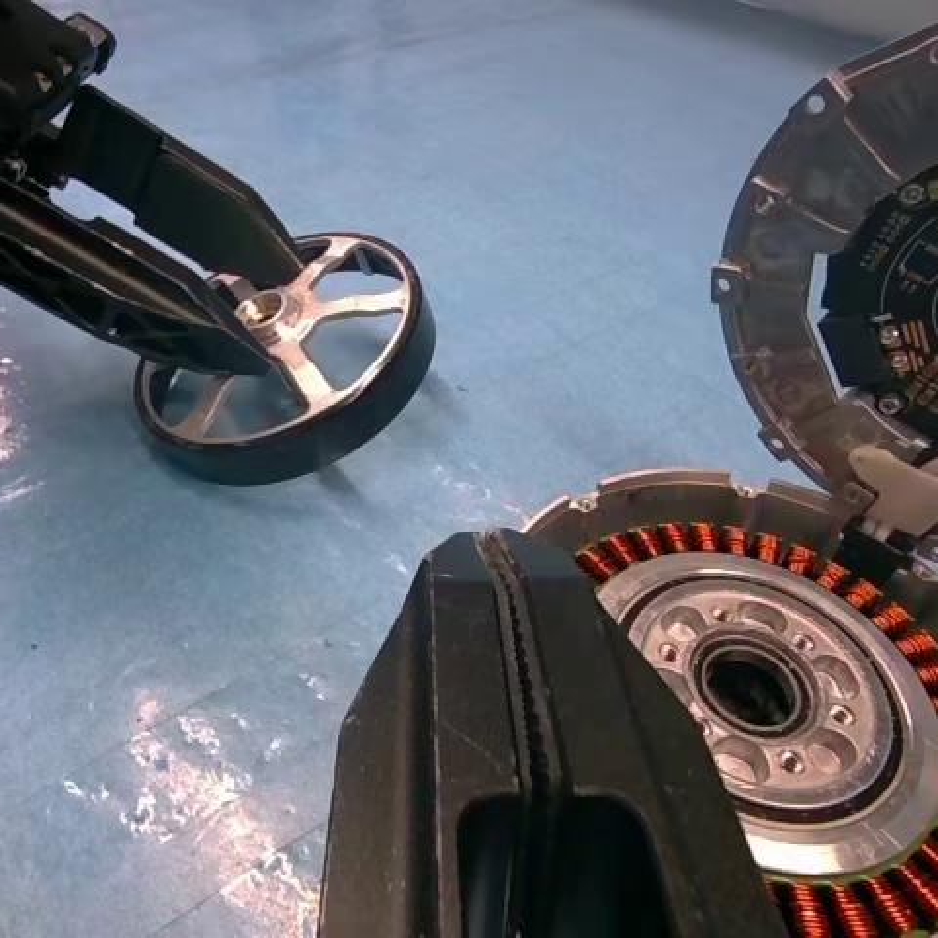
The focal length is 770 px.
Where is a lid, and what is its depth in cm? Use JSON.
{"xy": [886, 200], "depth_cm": 12.5}
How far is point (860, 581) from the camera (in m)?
0.152
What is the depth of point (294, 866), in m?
0.140
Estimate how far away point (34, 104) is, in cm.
17.0
